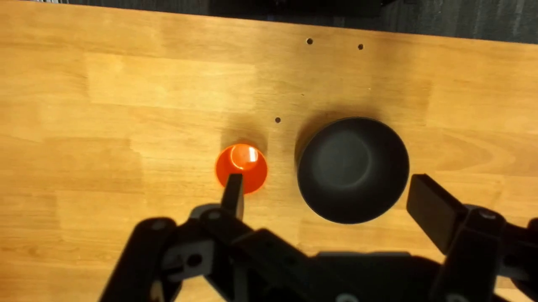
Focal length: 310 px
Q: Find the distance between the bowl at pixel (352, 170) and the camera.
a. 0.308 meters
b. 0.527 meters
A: b
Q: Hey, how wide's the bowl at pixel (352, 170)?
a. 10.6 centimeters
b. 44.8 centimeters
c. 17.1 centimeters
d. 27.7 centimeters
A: c
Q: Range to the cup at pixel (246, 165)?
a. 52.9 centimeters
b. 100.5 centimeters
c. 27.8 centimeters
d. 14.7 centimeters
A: a
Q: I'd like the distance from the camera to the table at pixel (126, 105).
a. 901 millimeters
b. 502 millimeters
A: b
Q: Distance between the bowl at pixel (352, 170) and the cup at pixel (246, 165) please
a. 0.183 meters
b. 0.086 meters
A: a
